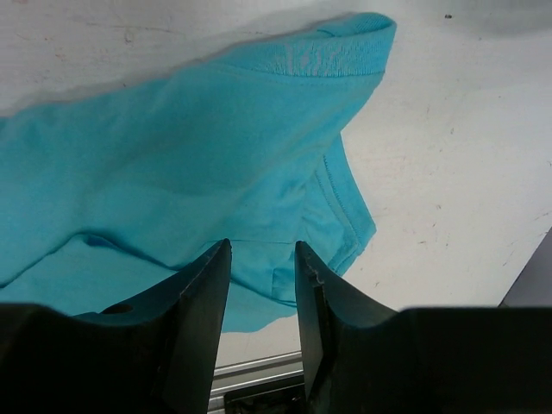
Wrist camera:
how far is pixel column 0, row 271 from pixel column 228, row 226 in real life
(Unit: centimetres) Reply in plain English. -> Pixel column 228, row 226 and pixel column 0, row 271 are 14 centimetres apart.
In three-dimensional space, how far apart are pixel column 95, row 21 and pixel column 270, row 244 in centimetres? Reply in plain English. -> The straight-line distance between pixel column 95, row 21 and pixel column 270, row 244 is 15 centimetres.
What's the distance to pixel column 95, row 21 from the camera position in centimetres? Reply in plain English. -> In camera coordinates, pixel column 95, row 21 has a depth of 14 centimetres.
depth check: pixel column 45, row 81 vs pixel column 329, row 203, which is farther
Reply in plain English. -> Of pixel column 45, row 81 and pixel column 329, row 203, the one sitting further away is pixel column 329, row 203.
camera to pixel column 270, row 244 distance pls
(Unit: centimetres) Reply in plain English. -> Pixel column 270, row 244 appears at a camera distance of 23 centimetres.
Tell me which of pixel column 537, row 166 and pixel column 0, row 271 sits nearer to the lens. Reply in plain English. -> Of pixel column 537, row 166 and pixel column 0, row 271, the camera is closer to pixel column 0, row 271.
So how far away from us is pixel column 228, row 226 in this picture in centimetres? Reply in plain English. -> From the viewpoint of this photo, pixel column 228, row 226 is 21 centimetres away.
